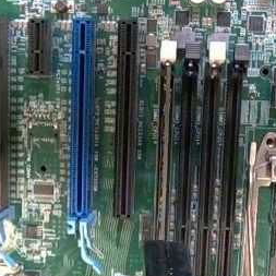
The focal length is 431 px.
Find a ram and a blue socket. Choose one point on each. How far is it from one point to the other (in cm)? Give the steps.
Ram: pixel (165, 138), depth ~ 19.8 cm
Blue socket: pixel (82, 128), depth ~ 19.6 cm
Gap across the image ~ 3.8 cm
Depth gap = 19.8 - 19.6 = 0.2 cm
Total distance = sqrt(gap across the image**2 + depth gap**2) = sqrt(3.8**2 + 0.2**2) = 3.8 cm
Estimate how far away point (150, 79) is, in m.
0.198
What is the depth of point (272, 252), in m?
0.202
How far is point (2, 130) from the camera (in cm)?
19.9
